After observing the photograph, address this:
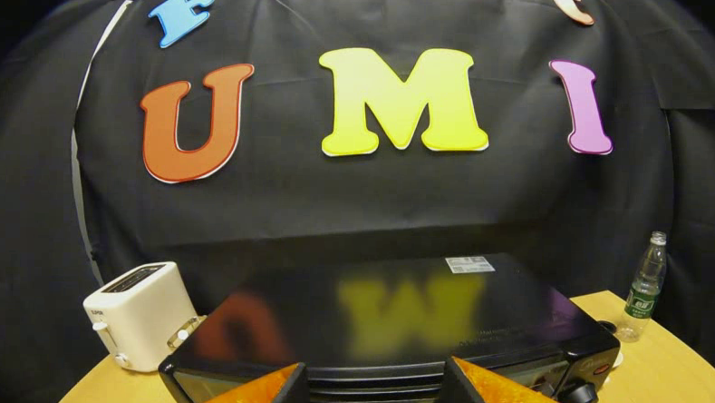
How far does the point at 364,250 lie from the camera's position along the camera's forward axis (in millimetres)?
501

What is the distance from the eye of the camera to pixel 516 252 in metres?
0.501

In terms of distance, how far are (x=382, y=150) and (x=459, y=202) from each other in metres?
0.174

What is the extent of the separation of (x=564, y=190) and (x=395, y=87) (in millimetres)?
411

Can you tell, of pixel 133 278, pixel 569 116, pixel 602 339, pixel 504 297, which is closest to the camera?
pixel 602 339

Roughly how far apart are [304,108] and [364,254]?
32.5cm

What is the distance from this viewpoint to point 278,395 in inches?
3.54

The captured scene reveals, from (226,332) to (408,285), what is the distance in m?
0.151

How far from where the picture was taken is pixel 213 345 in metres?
0.152

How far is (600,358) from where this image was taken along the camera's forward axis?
10.3 centimetres

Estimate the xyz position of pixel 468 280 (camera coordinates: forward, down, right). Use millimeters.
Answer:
(227, 74, 96)

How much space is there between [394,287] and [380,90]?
0.429 meters

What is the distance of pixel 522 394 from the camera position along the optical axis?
2.95 inches

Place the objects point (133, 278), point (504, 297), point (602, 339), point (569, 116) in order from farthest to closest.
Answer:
point (569, 116), point (133, 278), point (504, 297), point (602, 339)

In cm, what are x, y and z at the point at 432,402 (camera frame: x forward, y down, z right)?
(10.7, 11.2, 3.7)

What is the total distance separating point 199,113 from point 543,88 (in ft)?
2.348

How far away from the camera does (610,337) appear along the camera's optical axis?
111 mm

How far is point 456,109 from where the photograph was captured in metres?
0.507

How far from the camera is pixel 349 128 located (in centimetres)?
50.8

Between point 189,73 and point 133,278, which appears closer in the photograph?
point 133,278

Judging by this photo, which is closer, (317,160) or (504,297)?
(504,297)

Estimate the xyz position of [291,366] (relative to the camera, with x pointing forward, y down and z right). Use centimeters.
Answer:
(12.1, 9.2, -3.6)
